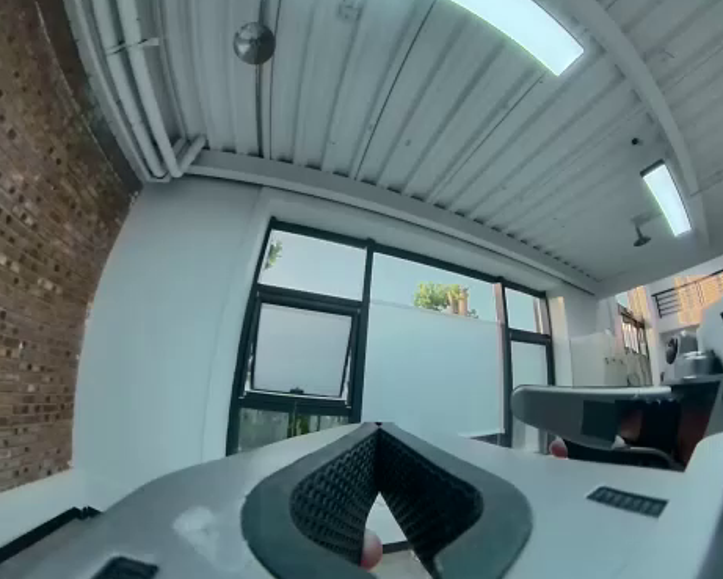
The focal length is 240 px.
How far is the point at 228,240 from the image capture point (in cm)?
157.3

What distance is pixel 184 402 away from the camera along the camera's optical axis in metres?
1.160

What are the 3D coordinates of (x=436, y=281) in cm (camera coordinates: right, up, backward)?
(77.4, 8.7, -236.7)

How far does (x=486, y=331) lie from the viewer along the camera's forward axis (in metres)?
2.333

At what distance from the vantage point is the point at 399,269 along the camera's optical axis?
2275mm

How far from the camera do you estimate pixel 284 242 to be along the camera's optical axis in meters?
2.037

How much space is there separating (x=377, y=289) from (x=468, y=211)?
1145 millimetres

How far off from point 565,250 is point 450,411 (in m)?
2.358

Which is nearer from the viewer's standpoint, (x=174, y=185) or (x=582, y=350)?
(x=174, y=185)

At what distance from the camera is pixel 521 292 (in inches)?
106.24

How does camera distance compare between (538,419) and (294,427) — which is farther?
(294,427)

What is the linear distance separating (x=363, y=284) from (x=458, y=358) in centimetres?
117.4

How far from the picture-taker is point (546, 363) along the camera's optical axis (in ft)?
8.067

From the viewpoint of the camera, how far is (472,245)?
224.1cm

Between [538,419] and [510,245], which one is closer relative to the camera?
[538,419]

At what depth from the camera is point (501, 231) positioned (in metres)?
2.269

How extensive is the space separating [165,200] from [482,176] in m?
2.485

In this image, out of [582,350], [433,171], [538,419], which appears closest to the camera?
[538,419]

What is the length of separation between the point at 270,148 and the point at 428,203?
1.411m

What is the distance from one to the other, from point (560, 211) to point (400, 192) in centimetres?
155.2

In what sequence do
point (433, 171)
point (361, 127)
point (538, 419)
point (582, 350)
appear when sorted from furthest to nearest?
point (582, 350) > point (433, 171) > point (361, 127) > point (538, 419)

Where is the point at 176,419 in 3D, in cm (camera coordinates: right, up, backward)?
(-113.4, -76.2, -111.2)

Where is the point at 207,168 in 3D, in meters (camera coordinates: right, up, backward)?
(-1.195, 0.952, -1.588)
